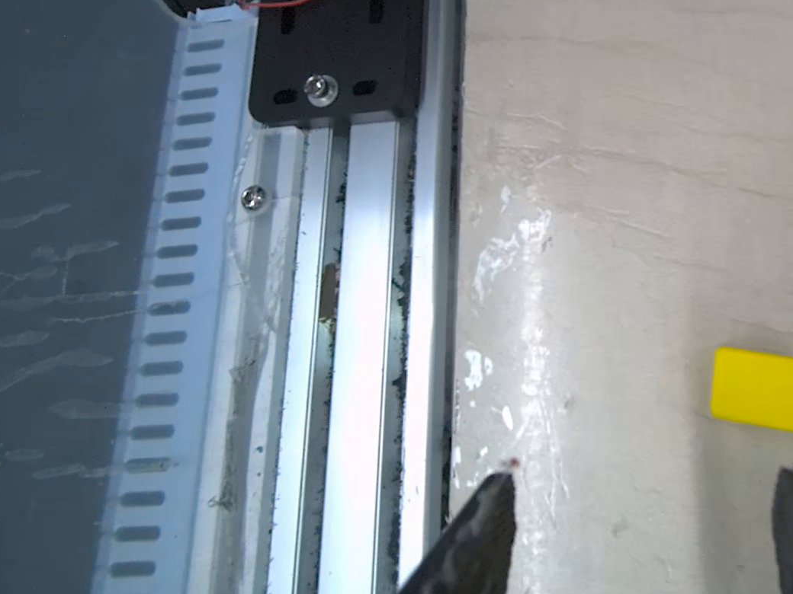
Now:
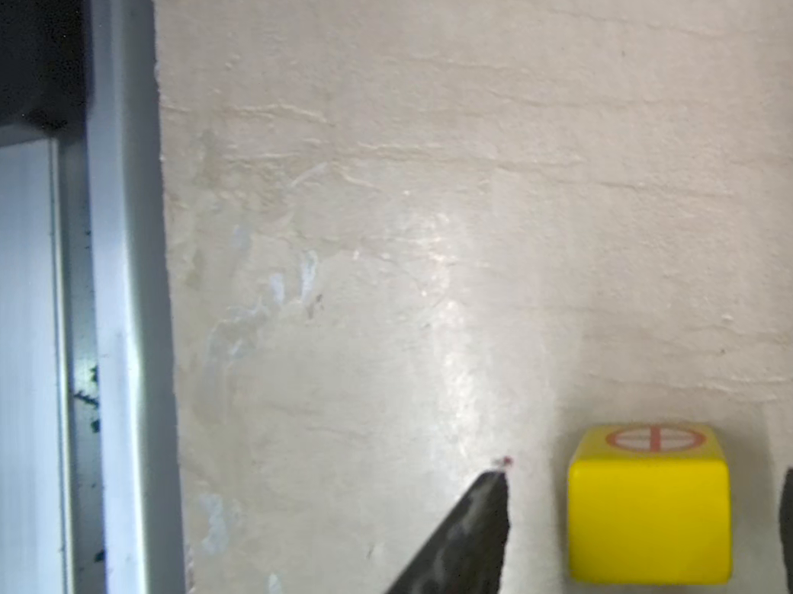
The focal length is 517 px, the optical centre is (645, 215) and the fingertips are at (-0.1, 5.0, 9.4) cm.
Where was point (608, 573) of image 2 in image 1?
[733, 415]
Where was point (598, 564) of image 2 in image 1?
[727, 410]
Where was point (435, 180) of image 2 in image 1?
[629, 173]
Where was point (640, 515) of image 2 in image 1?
[755, 384]
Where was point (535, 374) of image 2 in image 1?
[683, 307]
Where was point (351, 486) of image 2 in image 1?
[560, 359]
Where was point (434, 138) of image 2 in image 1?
[631, 146]
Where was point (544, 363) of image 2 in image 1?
[689, 301]
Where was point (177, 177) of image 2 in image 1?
[470, 153]
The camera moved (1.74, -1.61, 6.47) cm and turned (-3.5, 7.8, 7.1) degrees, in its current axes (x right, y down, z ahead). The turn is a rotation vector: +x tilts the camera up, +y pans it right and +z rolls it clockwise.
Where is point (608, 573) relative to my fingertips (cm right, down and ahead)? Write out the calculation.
In image 1: (733, 415)
Lens distortion: small
With the camera's turn undone = (733, 415) rotated by (3.5, -7.8, -7.1) degrees = (682, 369)
Shift in y = 369 - 573 = -204 px
Pixels from centre = 369 - 215 = 154 px
Depth = (focal length * move down - pixels from centre * move ahead) / shift = (517 * (-1.61) - 154 * 6.47) / (-204) = (-832.37 - 996.38) / (-204) = -1828.75 / (-204) = 9.0 cm
Right of the camera ~ -0.6 cm
Down from the camera ~ 5.8 cm
From the fingertips = (right, down, depth) - fingertips = (-0.6, 5.8, 9.0) - (-0.1, 5.0, 9.4) = (-0.5, 0.8, -0.4) cm
Is that point where the fingertips would close? yes
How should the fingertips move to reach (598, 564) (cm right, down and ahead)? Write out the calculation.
In image 1: (727, 410)
Lens distortion: small
With the camera's turn undone = (727, 410) rotated by (3.5, -7.8, -7.1) degrees = (676, 365)
Shift in y = 365 - 564 = -199 px
Pixels from centre = 365 - 215 = 150 px
Depth = (focal length * move down - pixels from centre * move ahead) / shift = (517 * (-1.61) - 150 * 6.47) / (-199) = (-832.37 - 970.5) / (-199) = -1802.87 / (-199) = 9.1 cm
Right of the camera ~ -0.8 cm
Down from the camera ~ 5.7 cm
From the fingertips = (right, down, depth) - fingertips = (-0.8, 5.7, 9.1) - (-0.1, 5.0, 9.4) = (-0.7, 0.7, -0.3) cm
Is that point where the fingertips would close? yes
